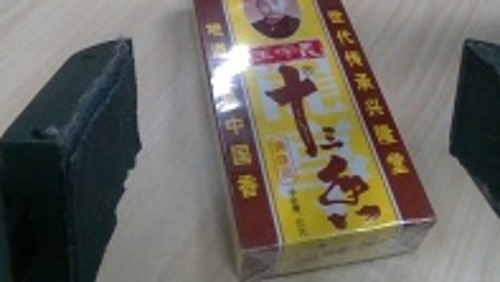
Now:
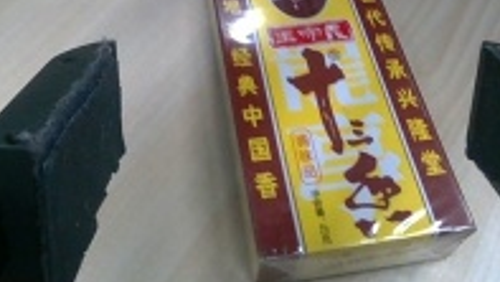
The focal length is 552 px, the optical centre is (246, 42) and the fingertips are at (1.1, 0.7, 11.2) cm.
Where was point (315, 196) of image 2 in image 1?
[292, 195]
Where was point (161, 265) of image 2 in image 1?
[152, 265]
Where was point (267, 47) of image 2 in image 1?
[247, 64]
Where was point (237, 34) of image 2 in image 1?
[219, 54]
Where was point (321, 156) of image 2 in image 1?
[297, 159]
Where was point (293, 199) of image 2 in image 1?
[272, 197]
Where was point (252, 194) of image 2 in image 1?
[235, 194]
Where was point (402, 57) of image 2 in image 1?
[369, 71]
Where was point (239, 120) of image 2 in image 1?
[223, 129]
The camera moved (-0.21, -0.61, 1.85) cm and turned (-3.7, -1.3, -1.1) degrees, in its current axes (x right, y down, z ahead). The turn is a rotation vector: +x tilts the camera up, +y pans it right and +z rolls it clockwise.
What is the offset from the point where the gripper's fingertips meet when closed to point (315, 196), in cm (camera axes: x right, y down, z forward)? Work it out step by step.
Match in image 1: (292, 195)
Lens distortion: small
Without the rotation = (292, 195) rotated by (3.7, 1.3, 1.1) degrees = (301, 158)
Disparity in y = 158 − 196 = -38 px
Pixels from centre = 158 − 42 = 116 px
Depth = (focal length × move down − pixels from centre × move ahead) ÷ disparity = (552 × (-0.61) − 116 × 1.85) ÷ (-38) = (-336.72 − 214.6) ÷ (-38) = -551.32 ÷ (-38) = 14.5 cm
Right of the camera = (x − centre x) × depth ÷ focal length = (315 − 246) × 14.5 ÷ 552 = 1.8 cm
Down from the camera = (y − centre y) × depth ÷ focal length = (196 − 42) × 14.5 ÷ 552 = 4.0 cm
From the fingertips = (right, down, depth) − fingertips = (1.8, 4.0, 14.5) − (1.1, 0.7, 11.2) = (0.7, 3.3, 3.3) cm
Is that point where the fingertips would close? no
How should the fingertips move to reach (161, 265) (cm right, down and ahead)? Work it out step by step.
Match in image 1: (152, 265)
Lens distortion: small
Without the rotation = (152, 265) rotated by (3.7, 1.3, 1.1) degrees = (163, 222)
Disparity in y = 222 − 265 = -43 px
Pixels from centre = 222 − 42 = 180 px
Depth = (focal length × move down − pixels from centre × move ahead) ÷ disparity = (552 × (-0.61) − 180 × 1.85) ÷ (-43) = (-336.72 − 333) ÷ (-43) = -669.72 ÷ (-43) = 15.6 cm
Right of the camera = (x − centre x) × depth ÷ focal length = (161 − 246) × 15.6 ÷ 552 = -2.4 cm
Down from the camera = (y − centre y) × depth ÷ focal length = (265 − 42) × 15.6 ÷ 552 = 6.3 cm
From the fingertips = (right, down, depth) − fingertips = (-2.4, 6.3, 15.6) − (1.1, 0.7, 11.2) = (-3.5, 5.6, 4.4) cm
Is that point where the fingertips would close? no
